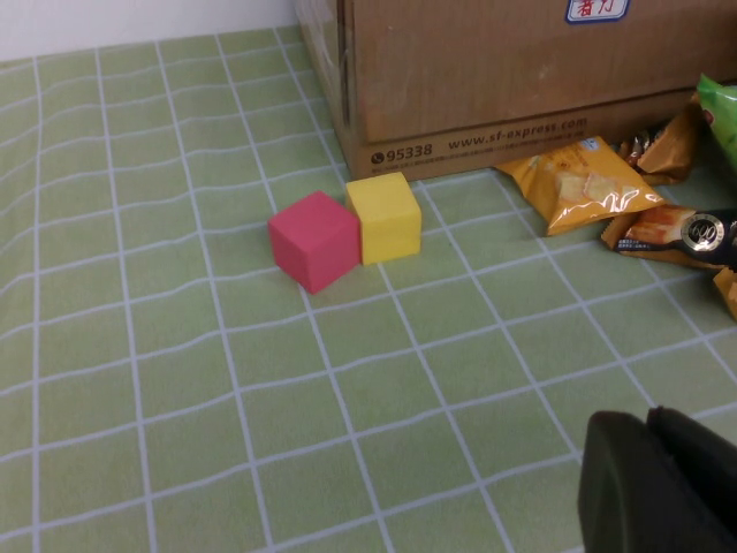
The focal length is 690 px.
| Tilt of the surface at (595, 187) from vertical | 77° |
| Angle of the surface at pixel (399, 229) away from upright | 2° |
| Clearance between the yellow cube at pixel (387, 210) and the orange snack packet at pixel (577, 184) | 7.6 centimeters |
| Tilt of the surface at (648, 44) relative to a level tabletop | 87° |
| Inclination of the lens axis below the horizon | 47° |
